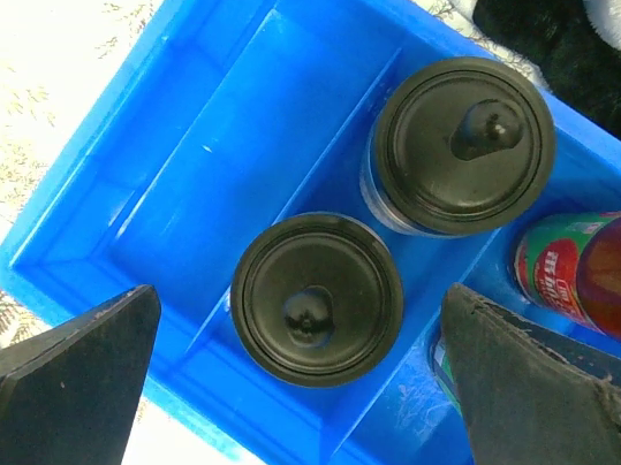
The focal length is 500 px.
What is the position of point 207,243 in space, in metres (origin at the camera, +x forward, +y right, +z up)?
(0.289, -0.060, -0.006)

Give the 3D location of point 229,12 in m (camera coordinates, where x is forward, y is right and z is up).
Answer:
(0.241, -0.040, 0.108)

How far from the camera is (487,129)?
134mm

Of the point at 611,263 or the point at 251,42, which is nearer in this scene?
the point at 611,263

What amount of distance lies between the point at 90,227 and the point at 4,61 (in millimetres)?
136

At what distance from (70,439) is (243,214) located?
201 mm

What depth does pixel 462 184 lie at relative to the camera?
6.72 inches

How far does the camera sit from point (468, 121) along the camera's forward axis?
13.8 centimetres

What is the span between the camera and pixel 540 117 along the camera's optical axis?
0.554ft

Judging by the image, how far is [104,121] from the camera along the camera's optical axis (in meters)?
0.21

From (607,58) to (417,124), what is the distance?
0.15 metres

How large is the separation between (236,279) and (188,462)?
0.579 ft

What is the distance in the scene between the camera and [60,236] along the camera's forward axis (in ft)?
0.76

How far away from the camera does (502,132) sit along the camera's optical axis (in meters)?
0.13

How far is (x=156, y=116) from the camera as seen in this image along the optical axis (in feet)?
0.80

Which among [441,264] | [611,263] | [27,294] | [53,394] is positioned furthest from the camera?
[441,264]

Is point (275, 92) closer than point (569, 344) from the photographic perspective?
No

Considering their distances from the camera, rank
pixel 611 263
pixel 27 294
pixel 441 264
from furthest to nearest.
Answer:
pixel 441 264, pixel 27 294, pixel 611 263

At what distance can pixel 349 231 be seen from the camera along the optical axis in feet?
0.57

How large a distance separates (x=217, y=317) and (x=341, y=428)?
8.1 centimetres

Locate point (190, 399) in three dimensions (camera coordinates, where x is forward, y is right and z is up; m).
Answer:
(0.211, -0.051, -0.071)

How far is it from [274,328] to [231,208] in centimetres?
12.9

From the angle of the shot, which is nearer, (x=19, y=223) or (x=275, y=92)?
(x=19, y=223)
